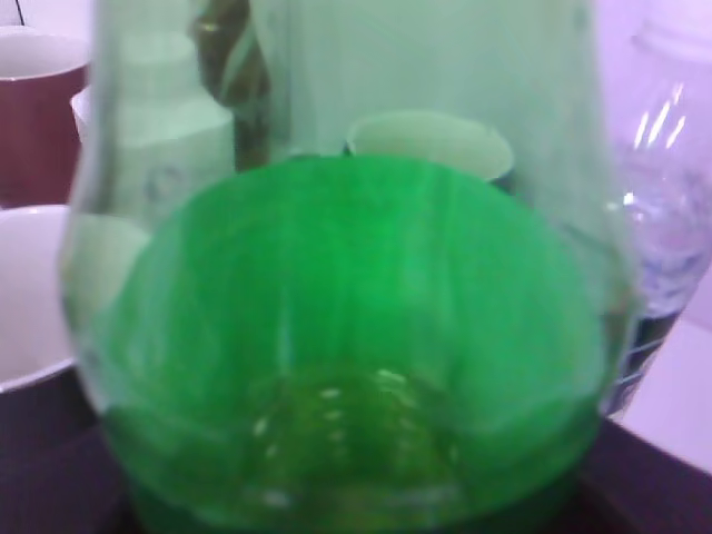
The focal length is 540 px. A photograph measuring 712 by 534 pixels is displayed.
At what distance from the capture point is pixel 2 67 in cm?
44.3

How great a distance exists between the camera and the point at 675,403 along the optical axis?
0.933 ft

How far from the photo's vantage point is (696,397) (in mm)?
287
